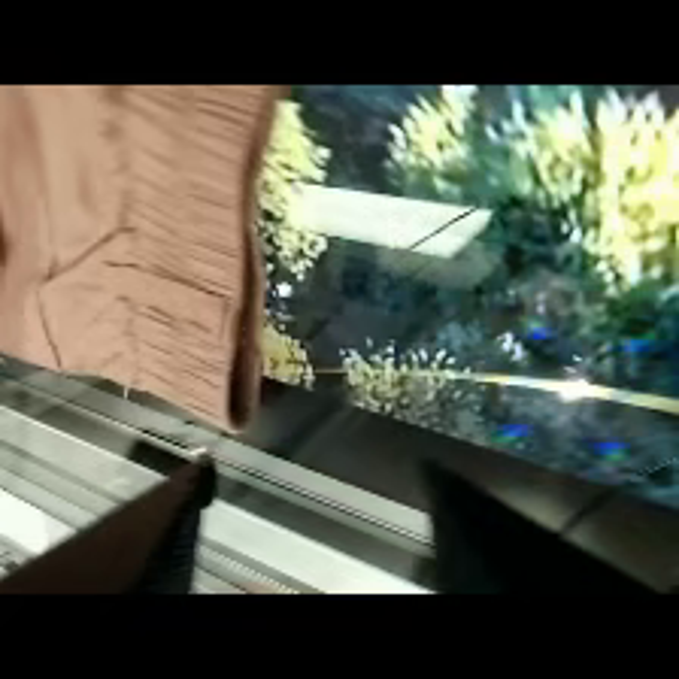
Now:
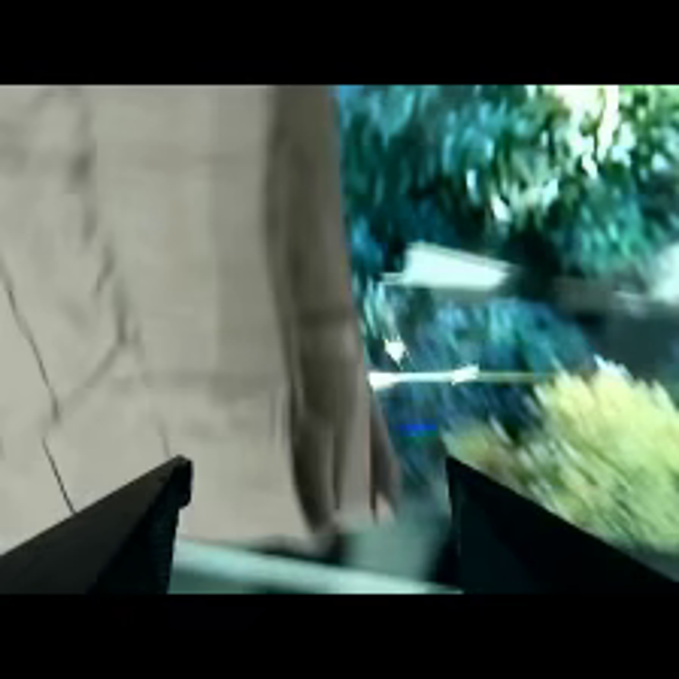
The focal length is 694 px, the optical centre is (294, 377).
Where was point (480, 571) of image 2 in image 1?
on the gripper
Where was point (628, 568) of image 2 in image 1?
on the gripper
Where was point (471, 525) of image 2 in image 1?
on the gripper
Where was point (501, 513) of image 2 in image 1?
on the gripper
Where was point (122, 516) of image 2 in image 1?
on the gripper
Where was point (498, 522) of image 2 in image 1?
on the gripper
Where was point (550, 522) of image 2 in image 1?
on the gripper
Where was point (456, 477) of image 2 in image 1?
on the gripper
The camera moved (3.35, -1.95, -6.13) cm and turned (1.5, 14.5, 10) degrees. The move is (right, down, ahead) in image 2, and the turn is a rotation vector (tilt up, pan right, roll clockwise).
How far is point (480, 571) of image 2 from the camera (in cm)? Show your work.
Match in image 1: it moves with the camera, so can't triangulate
Depth ≈ 17.0 cm
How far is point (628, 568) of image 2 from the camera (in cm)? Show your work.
Match in image 1: it moves with the camera, so can't triangulate
Depth ≈ 13.3 cm
